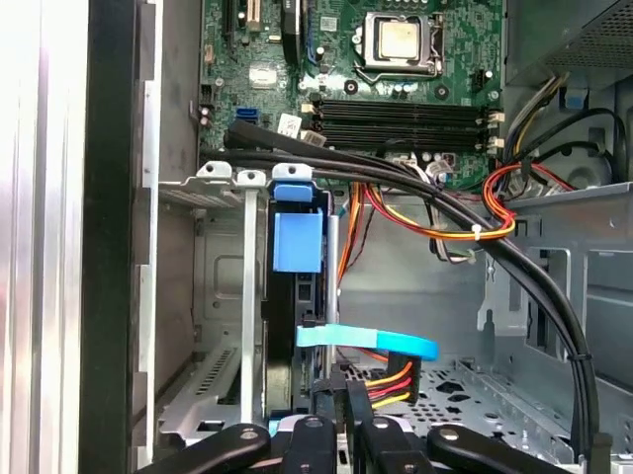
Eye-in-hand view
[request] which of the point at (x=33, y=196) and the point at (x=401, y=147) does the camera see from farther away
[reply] the point at (x=401, y=147)
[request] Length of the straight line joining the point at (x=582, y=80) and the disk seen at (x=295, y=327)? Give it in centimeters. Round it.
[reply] 31 cm
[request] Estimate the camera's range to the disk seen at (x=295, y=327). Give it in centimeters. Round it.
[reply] 18 cm
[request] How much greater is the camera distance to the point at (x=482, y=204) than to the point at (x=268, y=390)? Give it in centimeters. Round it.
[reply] 14 cm
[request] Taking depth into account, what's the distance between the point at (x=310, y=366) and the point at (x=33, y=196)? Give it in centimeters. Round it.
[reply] 13 cm
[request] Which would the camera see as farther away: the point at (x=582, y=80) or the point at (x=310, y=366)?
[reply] the point at (x=582, y=80)
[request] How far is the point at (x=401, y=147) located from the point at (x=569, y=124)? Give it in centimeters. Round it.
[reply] 13 cm
